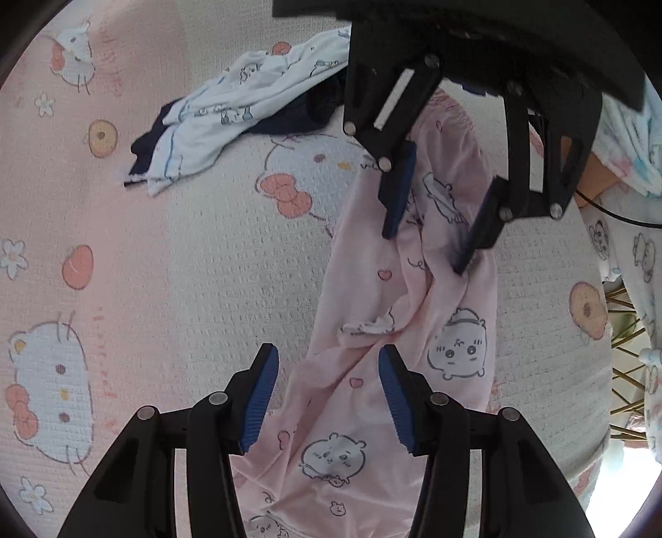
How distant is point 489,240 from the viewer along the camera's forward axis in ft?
0.343

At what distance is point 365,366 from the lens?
126 millimetres

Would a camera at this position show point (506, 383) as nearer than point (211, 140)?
Yes

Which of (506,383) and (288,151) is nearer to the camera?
(506,383)

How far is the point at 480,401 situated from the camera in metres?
0.112

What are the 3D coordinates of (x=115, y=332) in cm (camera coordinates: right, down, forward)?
(-20.5, 5.2, 17.6)

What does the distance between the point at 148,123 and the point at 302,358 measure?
1.266ft

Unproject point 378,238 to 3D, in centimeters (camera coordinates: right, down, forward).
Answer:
(2.9, -2.3, 14.6)

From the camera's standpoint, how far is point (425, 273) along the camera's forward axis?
0.135m

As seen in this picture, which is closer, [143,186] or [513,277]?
[513,277]

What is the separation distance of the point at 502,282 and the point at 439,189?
7.4cm

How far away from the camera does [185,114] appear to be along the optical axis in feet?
0.640

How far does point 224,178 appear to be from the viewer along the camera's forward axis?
0.188m

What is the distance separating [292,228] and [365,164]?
6.4 centimetres

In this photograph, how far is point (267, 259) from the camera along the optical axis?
0.538 ft

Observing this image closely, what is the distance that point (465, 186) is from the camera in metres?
0.146

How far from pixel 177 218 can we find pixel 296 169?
0.367ft

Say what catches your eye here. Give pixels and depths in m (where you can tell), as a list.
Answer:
- black cable [612,215]
- long pink garment [455,298]: 0.126 m
- bed cover [207,269]: 0.171 m
